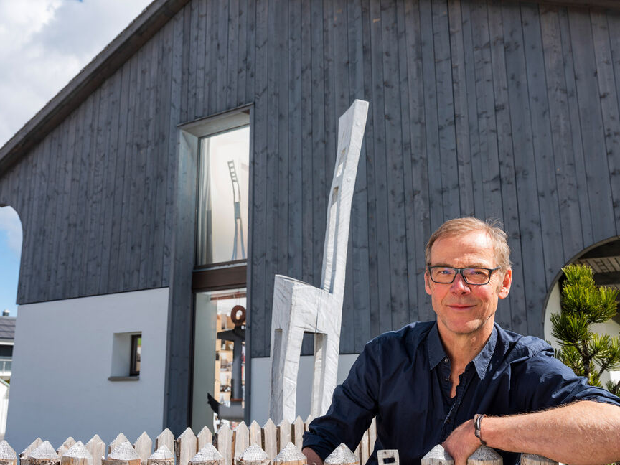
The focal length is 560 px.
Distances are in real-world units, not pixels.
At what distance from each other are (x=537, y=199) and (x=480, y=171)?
0.75m

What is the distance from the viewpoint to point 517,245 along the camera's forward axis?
6187mm

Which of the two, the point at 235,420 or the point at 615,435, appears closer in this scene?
the point at 615,435

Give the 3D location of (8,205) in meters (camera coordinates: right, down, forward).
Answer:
(-6.41, -0.57, 12.19)

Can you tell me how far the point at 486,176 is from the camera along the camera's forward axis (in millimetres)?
6552

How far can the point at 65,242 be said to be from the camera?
429 inches

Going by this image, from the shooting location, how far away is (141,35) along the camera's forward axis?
34.9 ft

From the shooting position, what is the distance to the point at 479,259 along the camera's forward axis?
6.73 ft

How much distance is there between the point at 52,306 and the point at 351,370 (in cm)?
997

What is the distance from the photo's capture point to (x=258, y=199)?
27.7 ft

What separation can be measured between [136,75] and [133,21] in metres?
0.95

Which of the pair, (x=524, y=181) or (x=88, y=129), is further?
(x=88, y=129)

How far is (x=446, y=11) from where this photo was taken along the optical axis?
23.9 feet

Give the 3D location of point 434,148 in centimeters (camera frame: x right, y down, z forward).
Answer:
(155, -104, 700)

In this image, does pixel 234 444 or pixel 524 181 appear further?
pixel 524 181

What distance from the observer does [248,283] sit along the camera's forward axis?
8.26 meters

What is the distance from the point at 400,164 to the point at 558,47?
224cm

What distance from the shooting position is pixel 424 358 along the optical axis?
2063mm

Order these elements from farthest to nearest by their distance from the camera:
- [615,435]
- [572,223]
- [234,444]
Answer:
[572,223] > [234,444] > [615,435]

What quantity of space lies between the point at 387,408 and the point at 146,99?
9615mm

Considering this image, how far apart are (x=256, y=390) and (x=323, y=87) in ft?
14.5

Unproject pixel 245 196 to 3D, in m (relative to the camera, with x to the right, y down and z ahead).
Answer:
(-1.06, -0.58, 9.31)

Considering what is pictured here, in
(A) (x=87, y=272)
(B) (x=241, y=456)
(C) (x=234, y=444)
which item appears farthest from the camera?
(A) (x=87, y=272)
